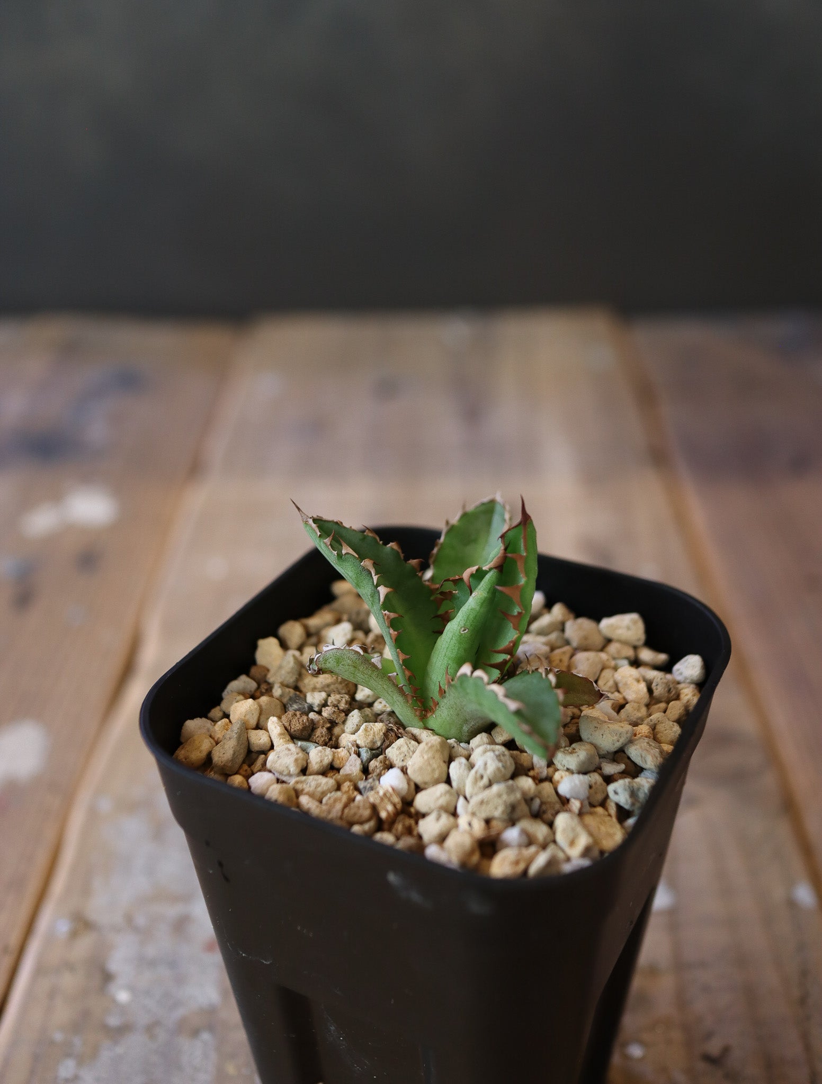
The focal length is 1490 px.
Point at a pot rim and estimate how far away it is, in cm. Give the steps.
Position in the image: (418, 857)
Endpoints: (157, 758), (695, 740)
Span in the image = sqrt((695 - 157)**2 + (758 - 740)**2) = 538 px
Real span ~ 7.7 cm
Distance = focal length * real span / span in the image = 1490 * 7.7 / 538 = 21.3 cm
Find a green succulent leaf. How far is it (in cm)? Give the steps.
Position in the image: (384, 593)
Endpoints: (297, 508), (427, 662)
Span in the image = sqrt((427 - 297)**2 + (662 - 508)**2) = 202 px
Real span ~ 3.3 cm
Distance = focal length * real span / span in the image = 1490 * 3.3 / 202 = 24.3 cm
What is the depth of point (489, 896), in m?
0.202
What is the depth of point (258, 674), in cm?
26.0
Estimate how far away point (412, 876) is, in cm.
20.7
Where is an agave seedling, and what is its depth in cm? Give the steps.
Position in the image: (452, 628)
Endpoints: (301, 511), (556, 738)
Span in the image = sqrt((556 - 301)**2 + (738 - 511)**2) = 341 px
Real span ~ 5.5 cm
Distance = focal length * real span / span in the image = 1490 * 5.5 / 341 = 24.0 cm
